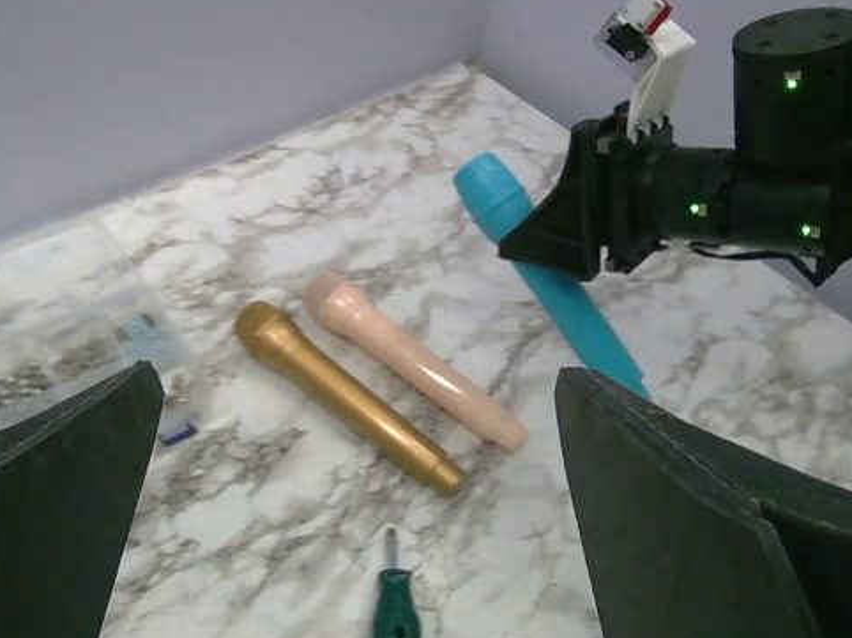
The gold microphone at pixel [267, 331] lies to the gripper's left.
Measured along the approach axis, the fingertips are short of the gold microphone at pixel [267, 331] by 27.4 cm.
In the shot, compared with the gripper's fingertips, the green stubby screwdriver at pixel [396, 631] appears lower.
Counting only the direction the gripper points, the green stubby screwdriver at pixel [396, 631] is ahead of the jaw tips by 4.3 cm.
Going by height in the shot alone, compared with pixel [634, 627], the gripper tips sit higher.
